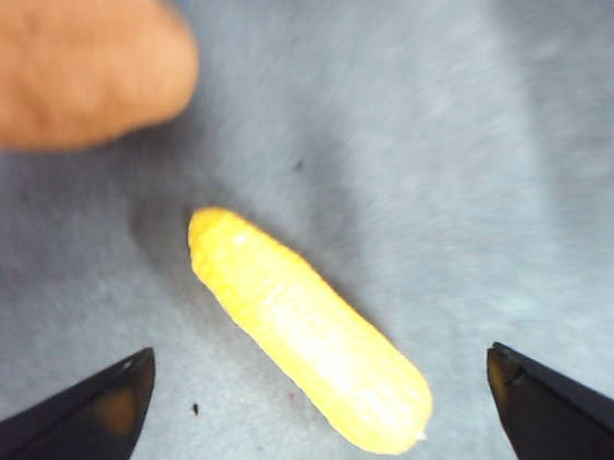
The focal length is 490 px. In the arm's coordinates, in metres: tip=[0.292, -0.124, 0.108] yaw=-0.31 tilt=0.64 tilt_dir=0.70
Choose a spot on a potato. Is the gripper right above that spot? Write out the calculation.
Potato: pixel (70, 71)
Where the gripper would land: (242, 355)
Offset right in the image ≈ -0.071 m
Offset up in the image ≈ 0.094 m
Image right, in the arm's axes = (cos(yaw), sin(yaw)) = (cos(-0.31), sin(-0.31)) = (0.952, -0.305)
Image up, in the arm's axes = (-sin(yaw), cos(yaw)) = (0.305, 0.952)
Move = offset right · image right + offset up · image up = -0.071 · (0.952, -0.305) + 0.094 · (0.305, 0.952) = (-0.039, 0.111) m
Target = tip + move = (0.292, -0.124) + (-0.039, 0.111) = (0.253, -0.013) m
Distance to move = √((-0.039)² + 0.111²) = 0.118 m
Lined up (within 0.02 m)? 0.118 ≥ 0.02, so no
